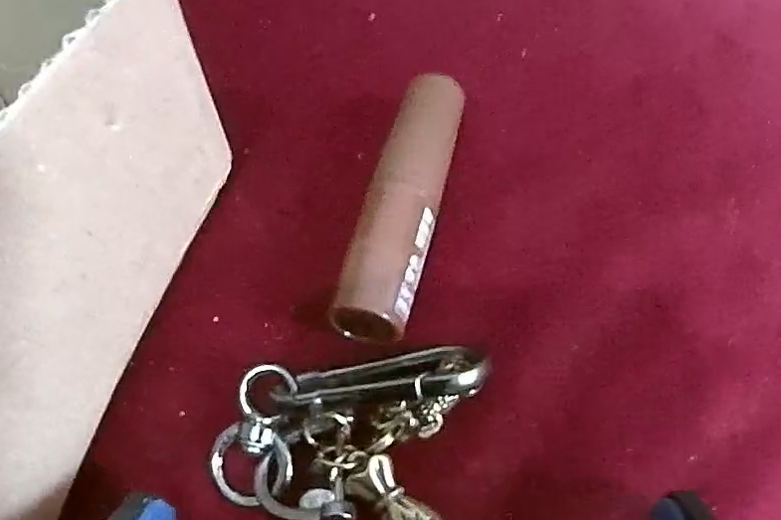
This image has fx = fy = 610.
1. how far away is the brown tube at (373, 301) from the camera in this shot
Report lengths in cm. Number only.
12.3
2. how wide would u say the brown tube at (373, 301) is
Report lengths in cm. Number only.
1.6
